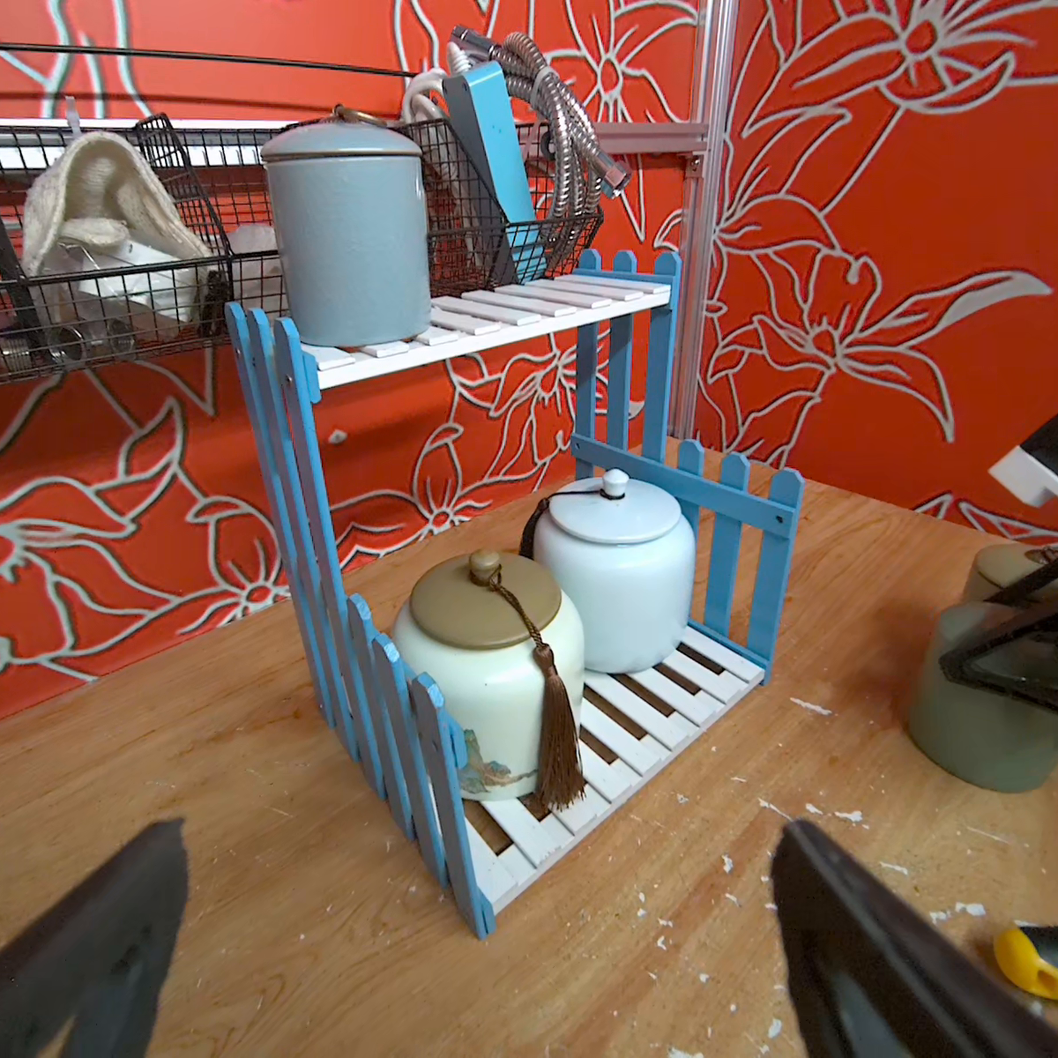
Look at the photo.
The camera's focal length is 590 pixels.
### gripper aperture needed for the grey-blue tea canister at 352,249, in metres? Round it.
0.07 metres

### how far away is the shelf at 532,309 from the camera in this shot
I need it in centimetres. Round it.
37 centimetres

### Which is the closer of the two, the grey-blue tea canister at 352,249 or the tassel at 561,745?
The grey-blue tea canister

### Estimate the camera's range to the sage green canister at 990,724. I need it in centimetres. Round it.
37 centimetres

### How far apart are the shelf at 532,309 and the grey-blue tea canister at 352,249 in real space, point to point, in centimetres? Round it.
13 centimetres

